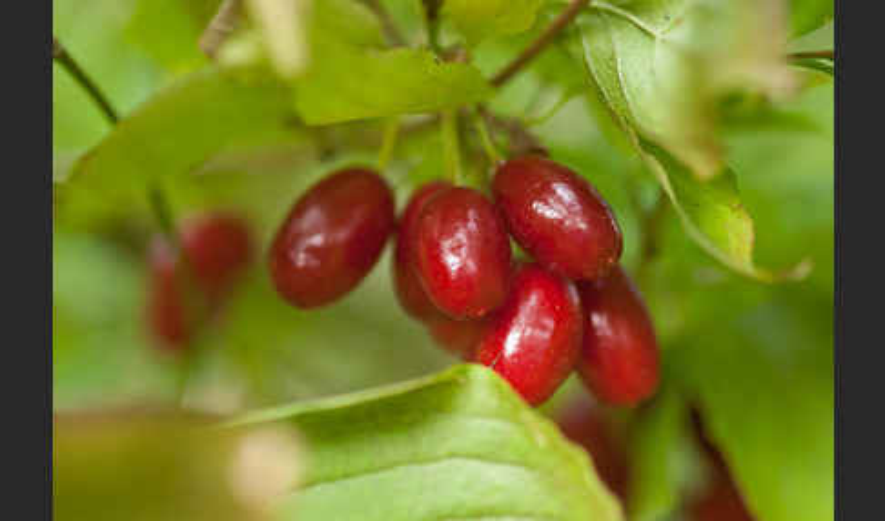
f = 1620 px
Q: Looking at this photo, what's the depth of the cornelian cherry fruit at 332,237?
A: Approximately 176 mm.
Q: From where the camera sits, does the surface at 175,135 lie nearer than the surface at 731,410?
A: yes
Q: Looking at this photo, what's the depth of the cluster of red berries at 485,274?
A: About 163 mm from the camera.
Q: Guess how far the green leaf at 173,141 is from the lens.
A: The depth is 181 mm.
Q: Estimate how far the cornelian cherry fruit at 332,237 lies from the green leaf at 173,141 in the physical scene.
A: Just about 21 mm.
